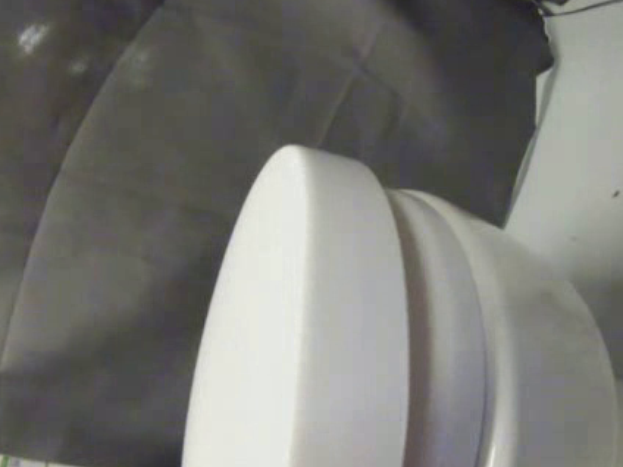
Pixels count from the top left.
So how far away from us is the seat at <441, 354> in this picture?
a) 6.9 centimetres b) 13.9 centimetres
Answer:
b)
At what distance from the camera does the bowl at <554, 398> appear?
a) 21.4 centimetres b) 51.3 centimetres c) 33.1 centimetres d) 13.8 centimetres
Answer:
d)
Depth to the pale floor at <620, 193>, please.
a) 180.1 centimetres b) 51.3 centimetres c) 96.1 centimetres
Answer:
b)
